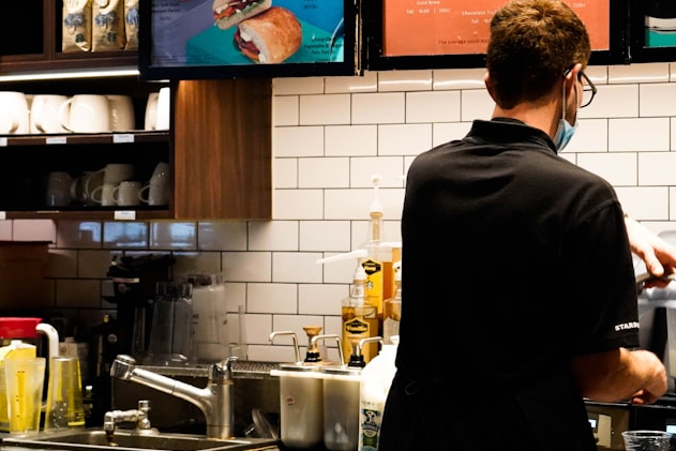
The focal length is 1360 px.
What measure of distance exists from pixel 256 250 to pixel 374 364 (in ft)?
3.45

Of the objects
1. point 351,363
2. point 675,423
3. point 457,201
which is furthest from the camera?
point 351,363

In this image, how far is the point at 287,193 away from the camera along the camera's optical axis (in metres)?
4.58

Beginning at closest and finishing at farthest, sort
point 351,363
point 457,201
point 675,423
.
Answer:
point 457,201 → point 675,423 → point 351,363

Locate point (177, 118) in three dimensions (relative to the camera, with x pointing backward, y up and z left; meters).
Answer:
(-4.33, 0.34, 0.51)

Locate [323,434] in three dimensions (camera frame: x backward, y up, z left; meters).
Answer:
(-3.98, -0.61, 0.04)

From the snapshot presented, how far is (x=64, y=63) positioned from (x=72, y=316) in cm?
99

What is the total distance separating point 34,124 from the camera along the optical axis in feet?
15.1

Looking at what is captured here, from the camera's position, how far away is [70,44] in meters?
4.56

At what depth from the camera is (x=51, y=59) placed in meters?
4.57

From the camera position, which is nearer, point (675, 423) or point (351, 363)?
point (675, 423)

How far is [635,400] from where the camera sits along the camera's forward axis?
9.15 ft

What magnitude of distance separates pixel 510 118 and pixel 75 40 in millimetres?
2304

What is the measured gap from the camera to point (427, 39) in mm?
4040

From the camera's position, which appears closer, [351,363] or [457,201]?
[457,201]

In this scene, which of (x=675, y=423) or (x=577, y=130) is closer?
(x=675, y=423)

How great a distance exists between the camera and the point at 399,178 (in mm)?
4383

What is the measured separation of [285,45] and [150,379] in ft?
3.64

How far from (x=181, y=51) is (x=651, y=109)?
1.49 meters

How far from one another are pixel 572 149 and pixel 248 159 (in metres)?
1.09

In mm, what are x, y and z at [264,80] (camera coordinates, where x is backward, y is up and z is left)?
(-4596, 491, 251)

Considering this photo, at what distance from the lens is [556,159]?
101 inches

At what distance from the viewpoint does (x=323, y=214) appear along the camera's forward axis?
452 centimetres
